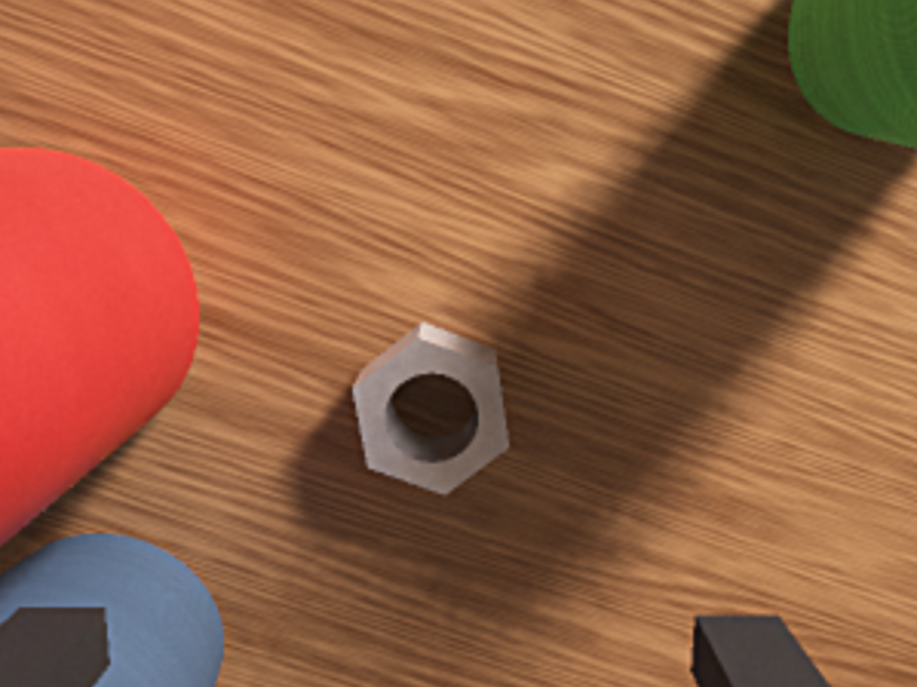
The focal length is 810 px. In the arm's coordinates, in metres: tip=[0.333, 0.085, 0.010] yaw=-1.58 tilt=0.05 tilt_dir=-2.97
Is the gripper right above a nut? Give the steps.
Nut: pixel (418, 449)
Where the gripper would land: (421, 483)
Gap right in the picture ≈ -0.001 m
Gap up in the picture ≈ 0.006 m
Picture right, in the arm's axes = (cos(yaw), sin(yaw)) = (cos(-1.58), sin(-1.58)) = (-0.009, -1.000)
Picture up, in the arm's axes = (-sin(yaw), cos(yaw)) = (1.000, -0.009)
Move = gap right × picture right + gap up × picture up = -0.001 × (-0.009, -1.000) + 0.006 × (1.000, -0.009) = (0.006, 0.001) m
Target = tip + move = (0.333, 0.085) + (0.006, 0.001) = (0.339, 0.086) m
Distance to move = √(0.006² + 0.001²) = 0.006 m
Lined up (within 0.02 m)? 0.006 < 0.02, so yes
